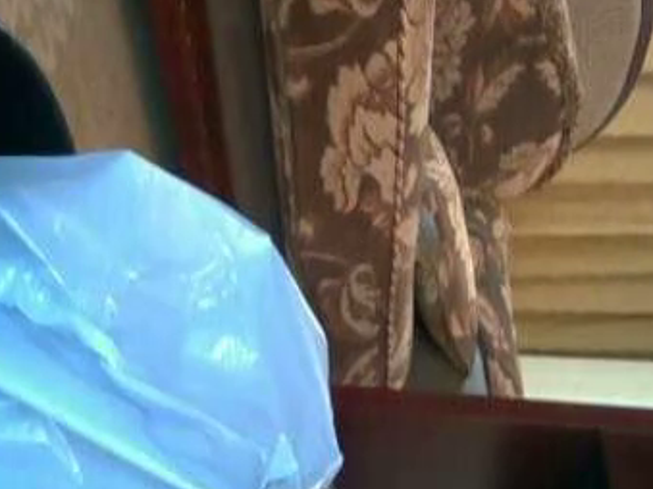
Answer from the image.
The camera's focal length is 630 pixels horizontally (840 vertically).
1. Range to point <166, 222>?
about 26.5 cm
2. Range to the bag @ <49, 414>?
about 21.8 cm
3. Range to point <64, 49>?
about 78.8 cm
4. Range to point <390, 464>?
about 75.3 cm
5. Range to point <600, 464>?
about 73.5 cm
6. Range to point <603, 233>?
about 298.0 cm
